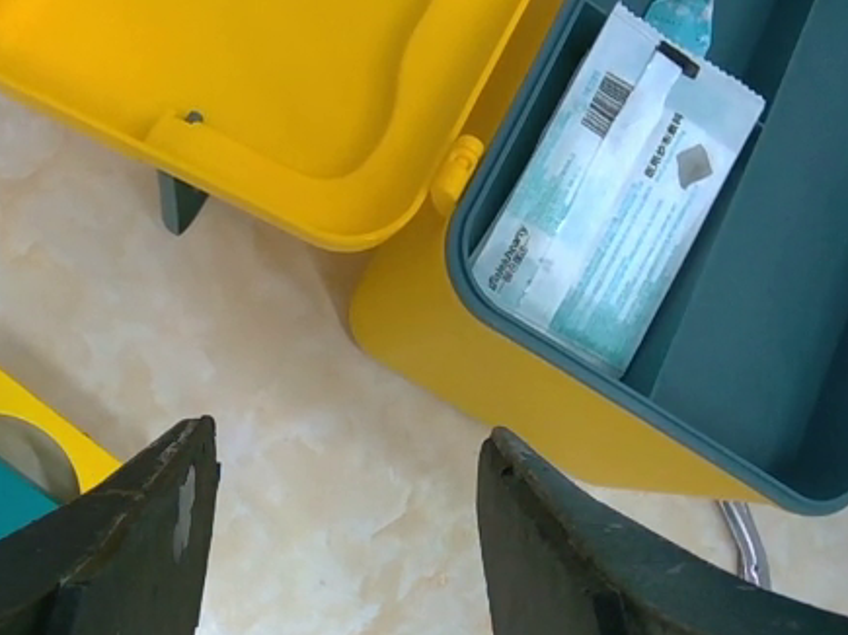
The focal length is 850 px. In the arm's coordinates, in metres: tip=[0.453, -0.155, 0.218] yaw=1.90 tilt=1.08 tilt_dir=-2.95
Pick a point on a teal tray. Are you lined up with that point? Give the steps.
Teal tray: at (845, 261)
Spot straight below the gripper: (221, 480)
Gap right in the image ≈ 0.210 m
Gap up in the image ≈ 0.075 m
Image right, in the arm's axes = (cos(yaw), sin(yaw)) = (cos(1.90), sin(1.90)) = (-0.323, 0.946)
Image up, in the arm's axes = (-sin(yaw), cos(yaw)) = (-0.946, -0.323)
Move = gap right × image right + gap up × image up = 0.210 × (-0.323, 0.946) + 0.075 × (-0.946, -0.323) = (-0.139, 0.174) m
New position = tip + move = (0.453, -0.155) + (-0.139, 0.174) = (0.314, 0.019) m
Distance to move = √((-0.139)² + 0.174²) = 0.223 m
Lined up (within 0.02 m)? 0.223 ≥ 0.02, so no
